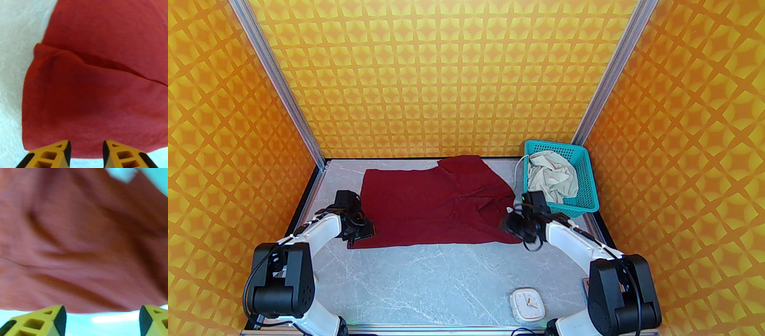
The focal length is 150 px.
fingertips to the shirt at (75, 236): 0.028 m to the left, then 0.004 m up, then 0.090 m forward
